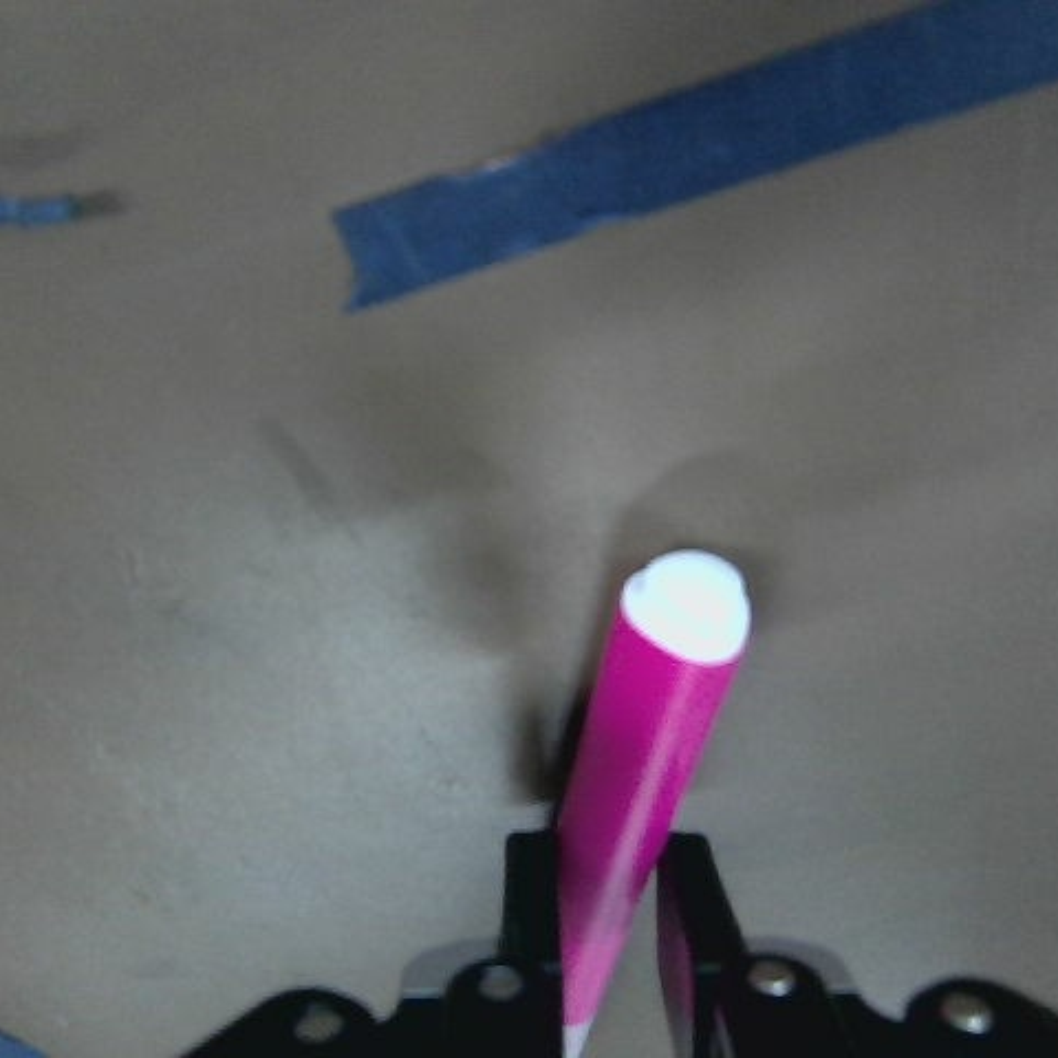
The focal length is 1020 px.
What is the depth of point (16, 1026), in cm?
19.4
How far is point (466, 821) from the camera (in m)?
0.157
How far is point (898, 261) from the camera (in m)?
0.100
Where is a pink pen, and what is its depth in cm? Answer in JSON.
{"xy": [675, 640], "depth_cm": 12.0}
